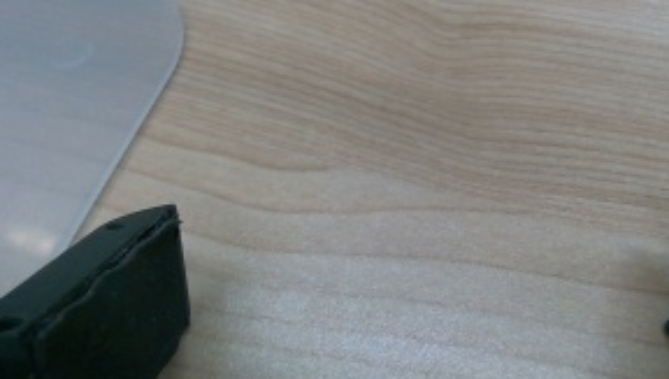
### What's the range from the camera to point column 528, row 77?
0.117 meters

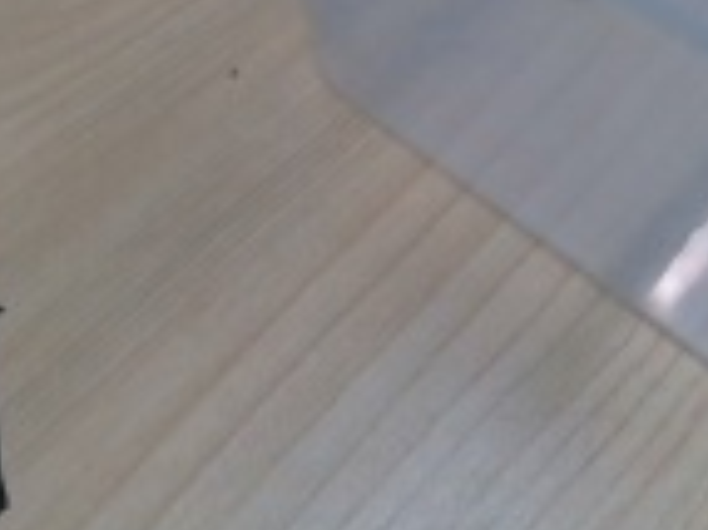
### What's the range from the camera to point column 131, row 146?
0.245 meters

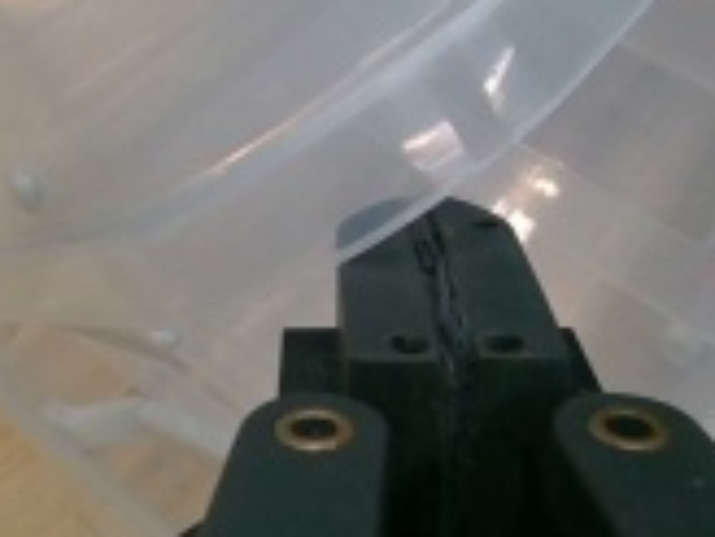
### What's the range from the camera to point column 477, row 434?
0.082 meters

